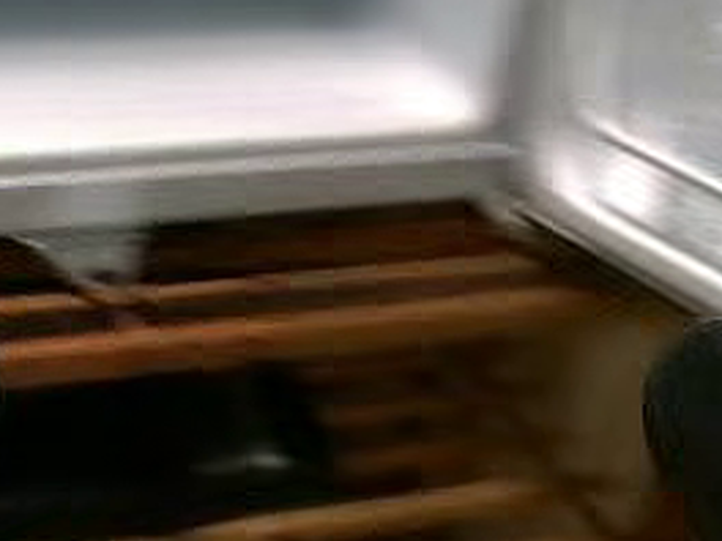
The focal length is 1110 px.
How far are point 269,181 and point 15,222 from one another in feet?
0.35

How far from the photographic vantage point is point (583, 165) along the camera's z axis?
44.1 centimetres

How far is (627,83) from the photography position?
0.41m

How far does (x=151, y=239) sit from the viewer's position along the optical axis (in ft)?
1.50

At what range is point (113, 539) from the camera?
0.54 meters

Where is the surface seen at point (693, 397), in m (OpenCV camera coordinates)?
(0.029, 0.011, 0.100)

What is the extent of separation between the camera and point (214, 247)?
46.3cm

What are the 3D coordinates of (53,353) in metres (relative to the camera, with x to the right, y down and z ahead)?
(-0.113, 0.031, 0.395)

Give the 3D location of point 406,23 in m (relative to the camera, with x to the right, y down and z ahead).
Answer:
(0.020, -0.116, 0.524)

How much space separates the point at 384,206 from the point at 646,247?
0.453ft

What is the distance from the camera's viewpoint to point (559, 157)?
0.45 m

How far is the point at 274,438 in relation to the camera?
1.978ft

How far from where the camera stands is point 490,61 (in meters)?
0.47

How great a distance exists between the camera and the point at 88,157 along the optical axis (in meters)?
0.44
